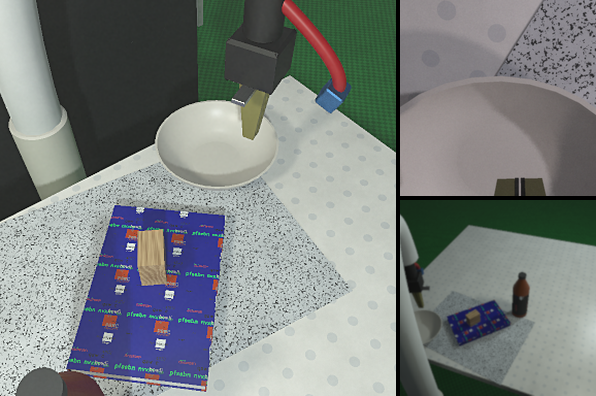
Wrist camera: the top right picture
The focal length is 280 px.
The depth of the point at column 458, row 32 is 18.0 cm.
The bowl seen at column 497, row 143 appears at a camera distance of 20.7 cm.
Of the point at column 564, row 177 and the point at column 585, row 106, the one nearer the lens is the point at column 585, row 106.
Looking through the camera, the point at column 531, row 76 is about 18.7 cm away.
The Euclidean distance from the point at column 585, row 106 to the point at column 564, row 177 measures 8.9 cm.
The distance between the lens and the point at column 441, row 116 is 18.8 cm.
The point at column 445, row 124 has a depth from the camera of 19.6 cm.
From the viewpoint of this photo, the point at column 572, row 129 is 18.7 cm away.
